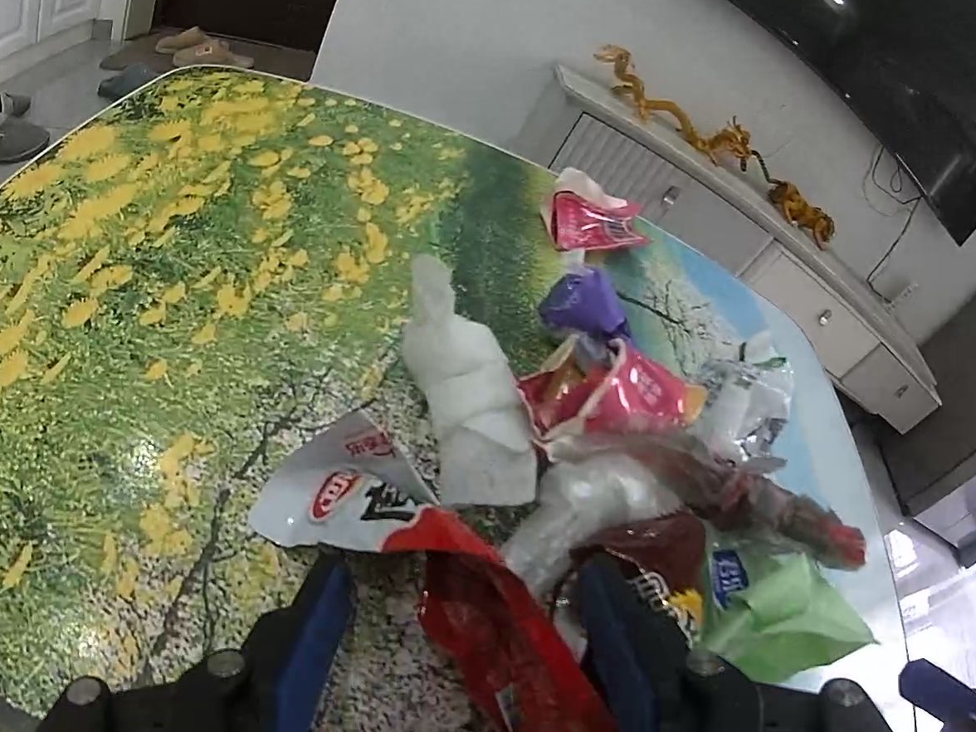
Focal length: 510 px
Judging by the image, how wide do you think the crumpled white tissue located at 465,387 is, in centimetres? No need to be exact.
3
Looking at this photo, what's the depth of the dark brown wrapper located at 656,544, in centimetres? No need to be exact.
13
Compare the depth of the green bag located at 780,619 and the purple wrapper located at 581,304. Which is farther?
purple wrapper
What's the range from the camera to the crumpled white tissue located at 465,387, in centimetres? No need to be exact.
16
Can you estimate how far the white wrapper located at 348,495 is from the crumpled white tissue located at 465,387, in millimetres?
50
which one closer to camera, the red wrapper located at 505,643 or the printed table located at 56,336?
red wrapper
